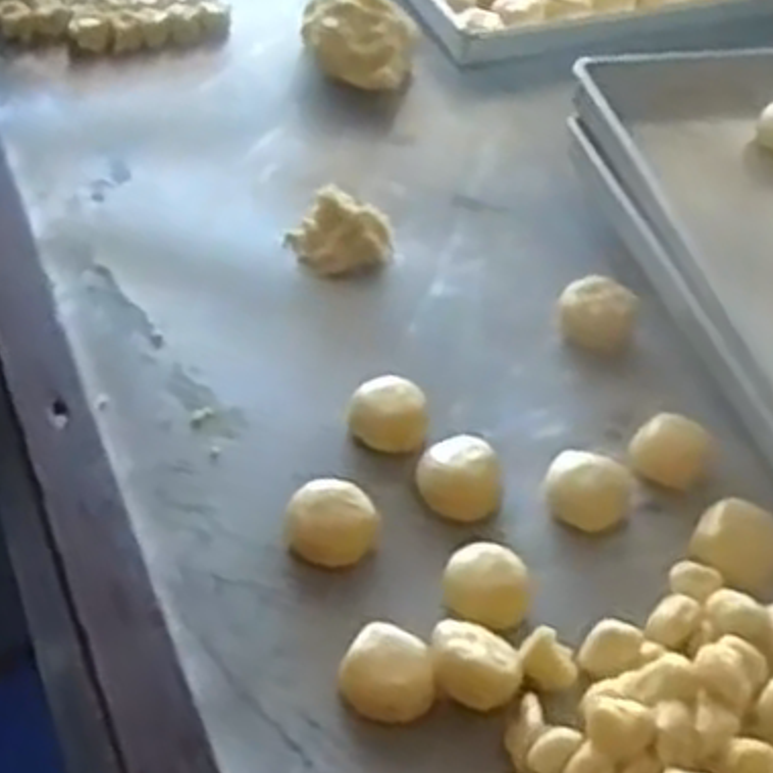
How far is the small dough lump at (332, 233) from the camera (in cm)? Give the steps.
Endpoints: (307, 208), (386, 264)
True span ≈ 5.5 cm
Span in pixels = sqrt((386 - 307)^2 + (264 - 208)^2) = 97 px
Focal length ≈ 1410 px
Distance from the camera = focal length * true span / span in pixels = 1410 * 5.5 / 97 = 79.9 cm
